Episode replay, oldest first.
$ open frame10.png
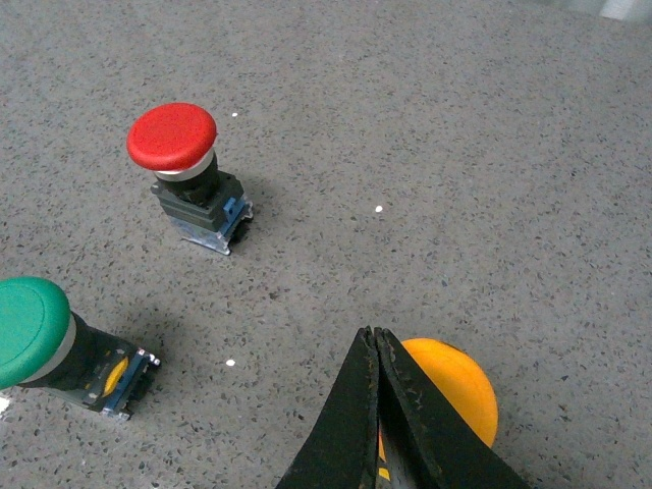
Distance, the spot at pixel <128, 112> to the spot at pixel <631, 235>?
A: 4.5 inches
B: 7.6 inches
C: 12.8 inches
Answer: C
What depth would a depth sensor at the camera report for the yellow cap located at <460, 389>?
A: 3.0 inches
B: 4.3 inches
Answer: B
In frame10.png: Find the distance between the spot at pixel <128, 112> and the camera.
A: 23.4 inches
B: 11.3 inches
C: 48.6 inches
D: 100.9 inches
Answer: B
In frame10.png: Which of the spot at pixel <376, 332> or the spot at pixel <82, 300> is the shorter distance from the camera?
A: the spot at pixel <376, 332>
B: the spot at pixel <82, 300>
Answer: A
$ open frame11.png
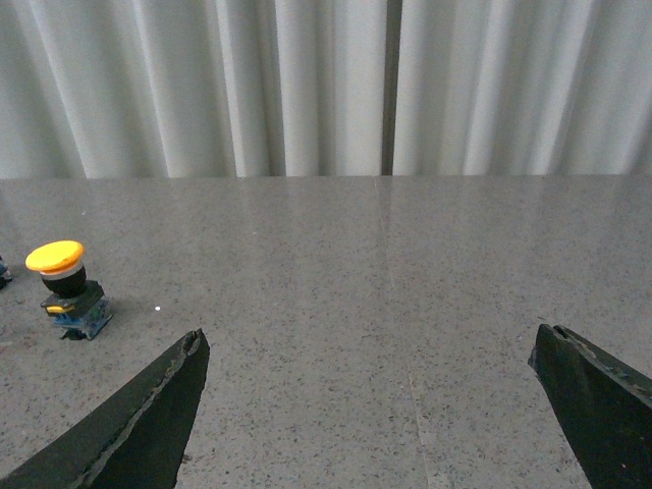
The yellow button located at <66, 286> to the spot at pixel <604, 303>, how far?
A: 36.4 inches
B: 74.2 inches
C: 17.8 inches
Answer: C
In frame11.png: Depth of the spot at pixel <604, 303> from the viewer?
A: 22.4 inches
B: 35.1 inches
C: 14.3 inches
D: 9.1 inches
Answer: C
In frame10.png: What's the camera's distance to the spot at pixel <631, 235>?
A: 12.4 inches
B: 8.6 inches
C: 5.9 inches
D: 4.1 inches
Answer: B
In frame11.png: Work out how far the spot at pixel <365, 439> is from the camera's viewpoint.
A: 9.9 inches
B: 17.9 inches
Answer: A
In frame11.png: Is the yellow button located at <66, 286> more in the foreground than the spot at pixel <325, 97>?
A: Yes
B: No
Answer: A
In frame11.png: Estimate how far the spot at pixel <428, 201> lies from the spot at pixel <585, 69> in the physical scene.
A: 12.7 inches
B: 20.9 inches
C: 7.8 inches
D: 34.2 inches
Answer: A
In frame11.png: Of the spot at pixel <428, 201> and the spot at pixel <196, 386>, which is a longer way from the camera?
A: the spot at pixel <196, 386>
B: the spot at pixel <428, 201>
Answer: B
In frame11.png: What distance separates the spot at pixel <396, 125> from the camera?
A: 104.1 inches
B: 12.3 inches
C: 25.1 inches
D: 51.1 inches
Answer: C
